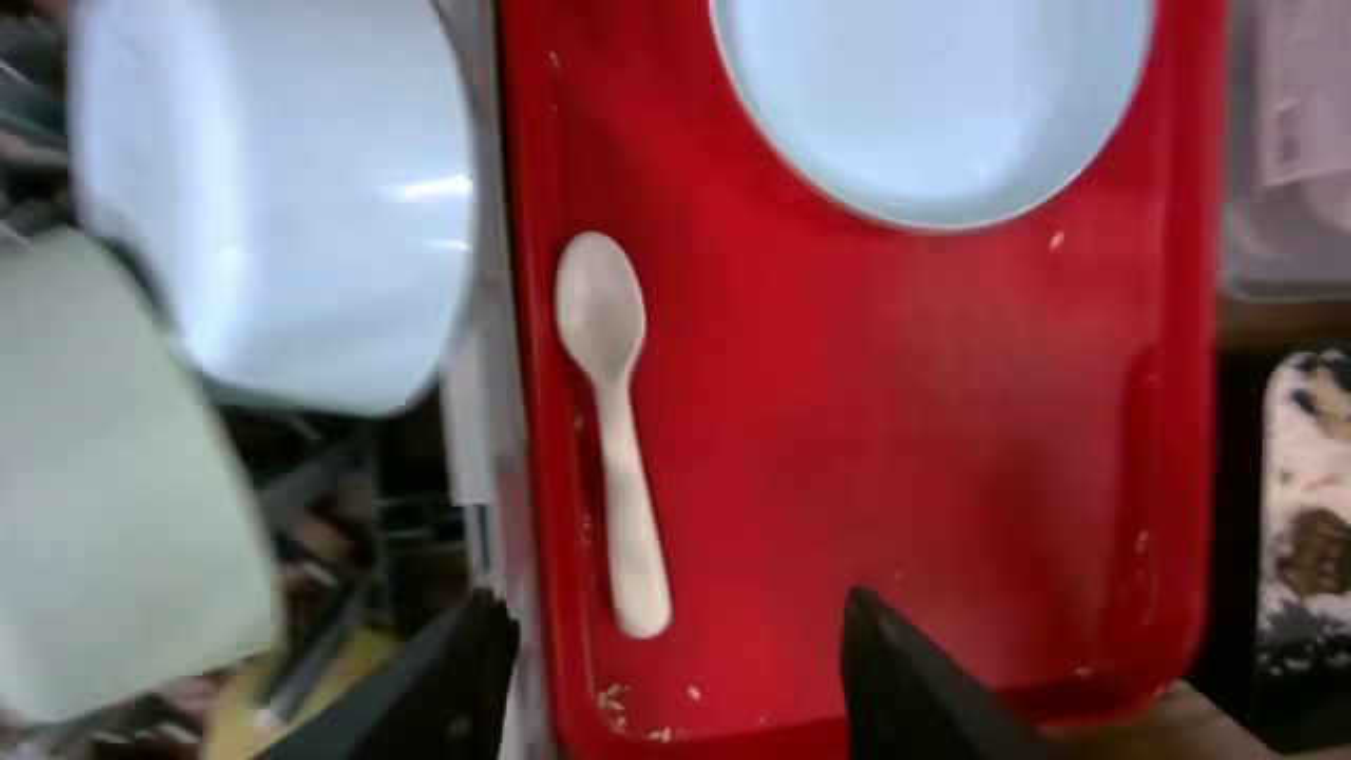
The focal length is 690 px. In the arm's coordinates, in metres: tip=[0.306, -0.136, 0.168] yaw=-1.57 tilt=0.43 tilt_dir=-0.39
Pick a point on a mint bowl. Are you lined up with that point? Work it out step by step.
Mint bowl: pixel (117, 486)
Where the gripper would land: (598, 442)
Gap right in the image: about -0.104 m
Gap up in the image: about 0.009 m (measured parallel to the ground, though from here the point appears below the landing spot)
Image right, in the arm's axes = (cos(yaw), sin(yaw)) = (cos(-1.57), sin(-1.57)) = (0.001, -1.000)
Image up, in the arm's axes = (-sin(yaw), cos(yaw)) = (1.000, 0.001)
Move = gap right * image right + gap up * image up = -0.104 * (0.001, -1.000) + 0.009 * (1.000, 0.001) = (0.009, 0.104) m
Target = tip + move = (0.306, -0.136) + (0.009, 0.104) = (0.315, -0.032) m
Distance to move = sqrt(0.009^2 + 0.104^2) = 0.104 m
Lined up (within 0.02 m)? 0.104 >= 0.02, so no
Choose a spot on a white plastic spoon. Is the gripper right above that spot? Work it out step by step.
White plastic spoon: pixel (619, 457)
Where the gripper would land: (598, 442)
Gap right in the image: about 0.008 m
Gap up in the image: about -0.005 m
Image right, in the arm's axes = (cos(yaw), sin(yaw)) = (cos(-1.57), sin(-1.57)) = (0.001, -1.000)
Image up, in the arm's axes = (-sin(yaw), cos(yaw)) = (1.000, 0.001)
Move = gap right * image right + gap up * image up = 0.008 * (0.001, -1.000) + (-0.005) * (1.000, 0.001) = (-0.005, -0.008) m
Target = tip + move = (0.306, -0.136) + (-0.005, -0.008) = (0.301, -0.144) m
Distance to move = sqrt((-0.005)^2 + (-0.008)^2) = 0.009 m
Lined up (within 0.02 m)? 0.009 < 0.02, so yes
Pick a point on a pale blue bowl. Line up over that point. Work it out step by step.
Pale blue bowl: pixel (288, 191)
Where the gripper would land: (598, 442)
Gap right in the image: about -0.066 m
Gap up in the image: about 0.068 m
Image right, in the arm's axes = (cos(yaw), sin(yaw)) = (cos(-1.57), sin(-1.57)) = (0.001, -1.000)
Image up, in the arm's axes = (-sin(yaw), cos(yaw)) = (1.000, 0.001)
Move = gap right * image right + gap up * image up = -0.066 * (0.001, -1.000) + 0.068 * (1.000, 0.001) = (0.068, 0.066) m
Target = tip + move = (0.306, -0.136) + (0.068, 0.066) = (0.374, -0.070) m
Distance to move = sqrt(0.068^2 + 0.066^2) = 0.095 m
Lined up before the move (within 0.02 m)? 0.095 >= 0.02, so no
